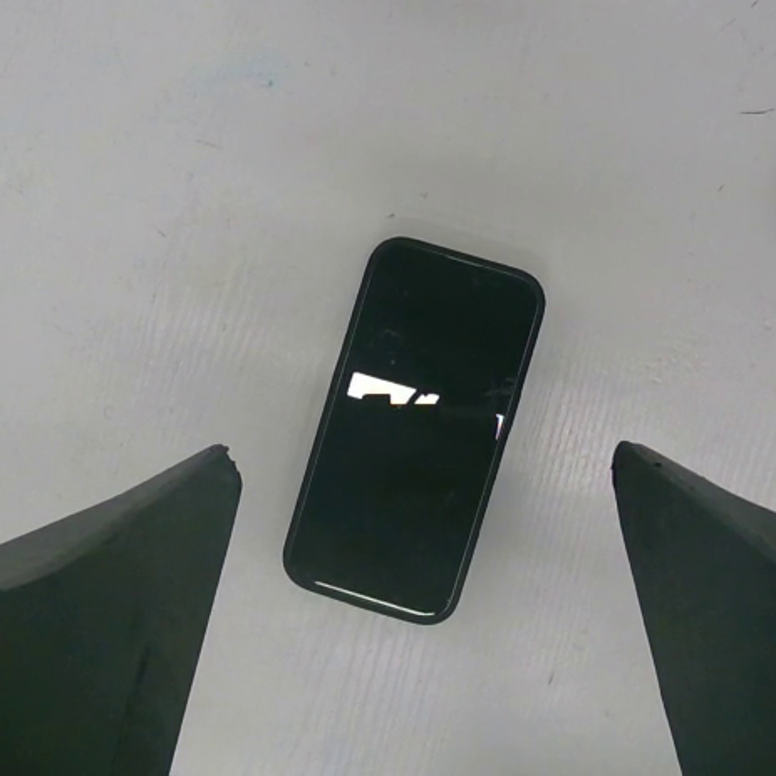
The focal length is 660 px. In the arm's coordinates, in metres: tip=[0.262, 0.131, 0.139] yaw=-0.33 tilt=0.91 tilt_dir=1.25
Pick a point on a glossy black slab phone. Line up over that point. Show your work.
Glossy black slab phone: at (413, 450)
Where the gripper would land: (433, 434)
Gap right in the picture ≈ -0.008 m
Gap up in the picture ≈ -0.006 m
Picture right, in the arm's axes = (cos(yaw), sin(yaw)) = (cos(-0.33), sin(-0.33)) = (0.946, -0.324)
Picture up, in the arm's axes = (-sin(yaw), cos(yaw)) = (0.324, 0.946)
Move = gap right × picture right + gap up × picture up = -0.008 × (0.946, -0.324) + (-0.006) × (0.324, 0.946) = (-0.010, -0.003) m
Target = tip + move = (0.262, 0.131) + (-0.010, -0.003) = (0.252, 0.128) m
Length of the move = √((-0.010)² + (-0.003)²) = 0.010 m
Lined up already (within 0.02 m)? 0.010 < 0.02, so yes
